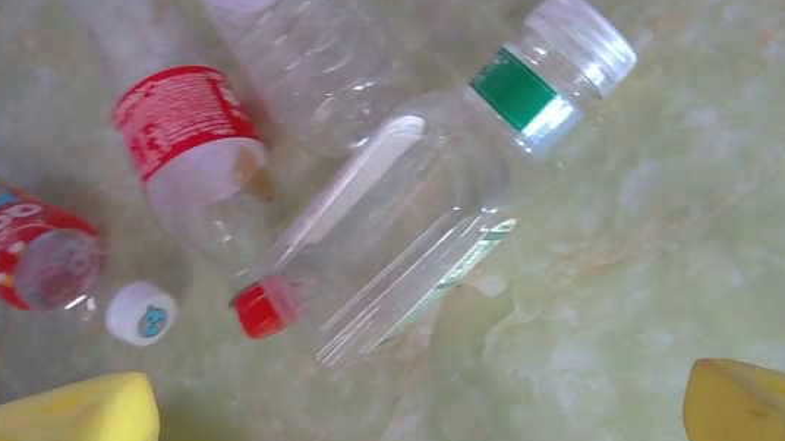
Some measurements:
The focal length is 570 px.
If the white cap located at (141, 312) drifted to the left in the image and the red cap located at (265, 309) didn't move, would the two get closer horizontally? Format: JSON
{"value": "no"}
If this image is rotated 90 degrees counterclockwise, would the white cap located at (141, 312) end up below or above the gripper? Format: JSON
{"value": "below"}
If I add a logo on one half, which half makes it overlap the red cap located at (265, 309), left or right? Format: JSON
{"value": "left"}
